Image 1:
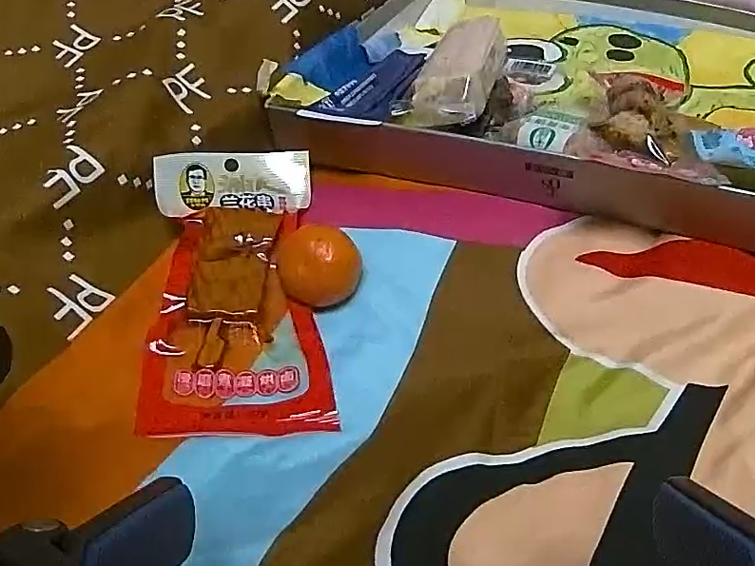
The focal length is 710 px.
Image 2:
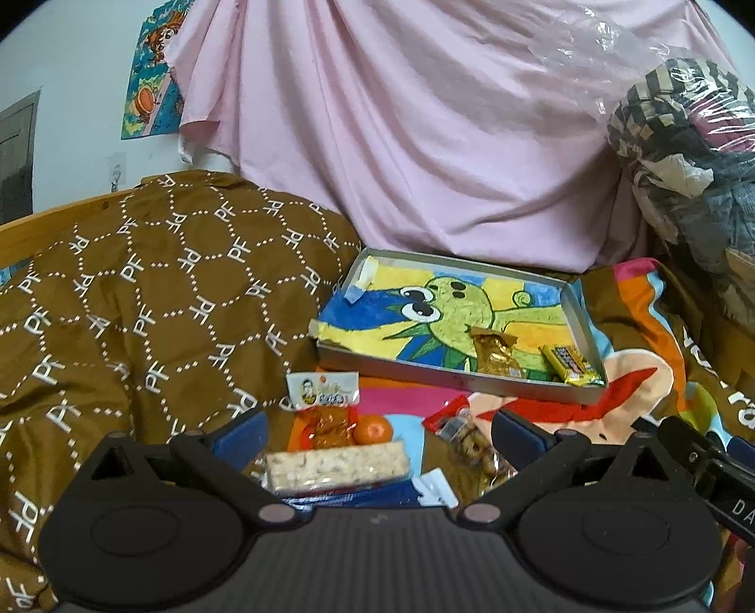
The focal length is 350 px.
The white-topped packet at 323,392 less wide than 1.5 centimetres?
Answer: No
